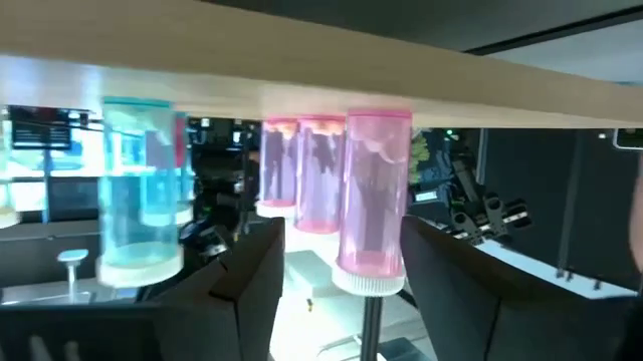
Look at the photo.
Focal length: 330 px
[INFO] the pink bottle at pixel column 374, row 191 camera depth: 11.1 cm
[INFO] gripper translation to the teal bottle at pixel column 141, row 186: 7.0 cm to the left, 1.6 cm up and 0.4 cm forward
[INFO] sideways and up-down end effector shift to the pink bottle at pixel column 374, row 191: 0.8 cm to the right and 1.3 cm up
